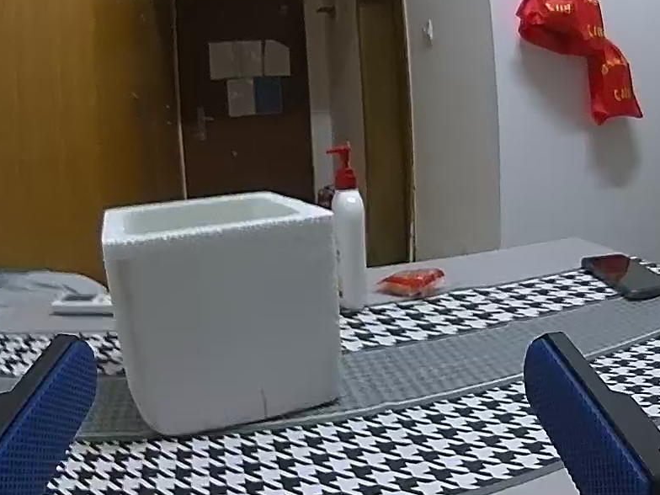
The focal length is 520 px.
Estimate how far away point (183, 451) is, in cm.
34.2
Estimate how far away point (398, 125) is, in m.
3.097
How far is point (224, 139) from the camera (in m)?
4.075
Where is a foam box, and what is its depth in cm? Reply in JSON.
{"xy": [222, 290], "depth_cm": 36.1}
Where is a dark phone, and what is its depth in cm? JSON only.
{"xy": [625, 274], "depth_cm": 59.9}
